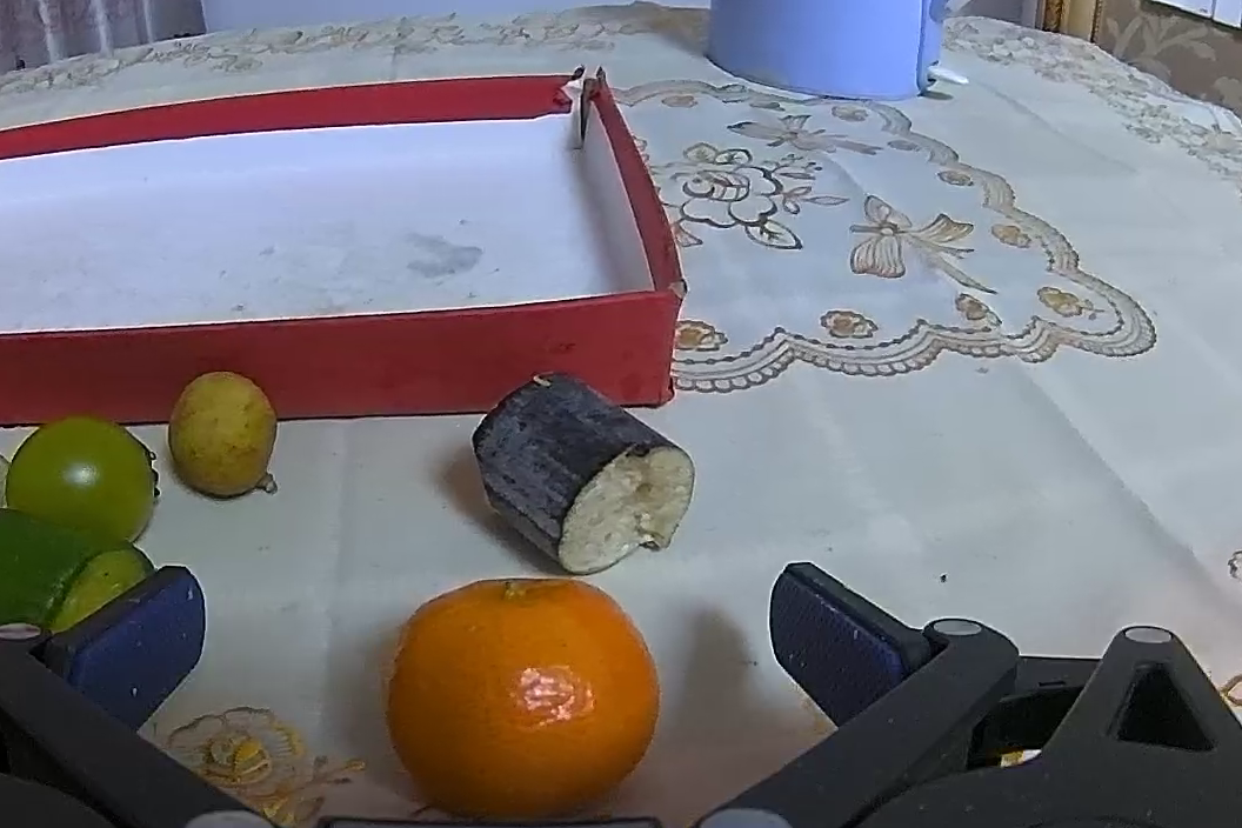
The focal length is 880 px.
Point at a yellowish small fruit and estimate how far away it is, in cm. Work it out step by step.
Position in the image: (222, 431)
Opposite edges: (213, 499), (230, 372)
Apparent size = √((230 - 213)² + (499 - 372)²) = 128 px
Physical size ≈ 3.1 cm
Distance = focal length · physical size / apparent size = 880 · 3.1 / 128 = 21.3 cm
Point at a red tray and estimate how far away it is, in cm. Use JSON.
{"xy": [212, 361], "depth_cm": 21.9}
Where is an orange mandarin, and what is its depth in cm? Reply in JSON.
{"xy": [522, 694], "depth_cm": 12.2}
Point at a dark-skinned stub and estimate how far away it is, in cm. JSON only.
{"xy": [581, 485], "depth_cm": 17.3}
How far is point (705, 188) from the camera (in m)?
0.355
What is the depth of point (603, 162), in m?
0.336
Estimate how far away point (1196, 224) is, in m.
0.342
